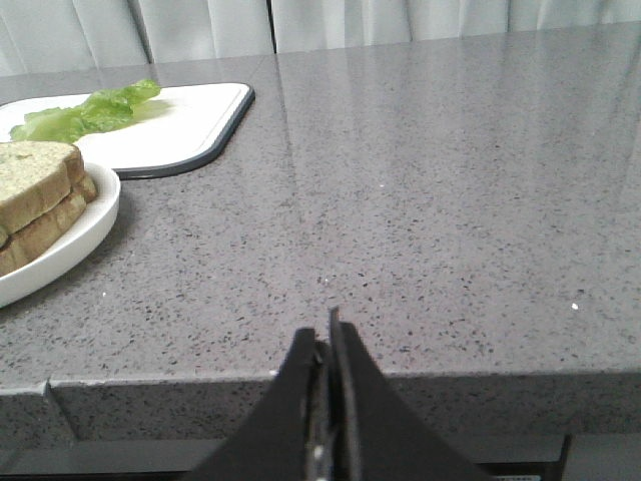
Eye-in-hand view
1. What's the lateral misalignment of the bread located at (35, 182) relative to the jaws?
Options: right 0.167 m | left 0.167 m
left 0.167 m
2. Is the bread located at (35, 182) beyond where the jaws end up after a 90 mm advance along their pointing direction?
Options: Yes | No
Yes
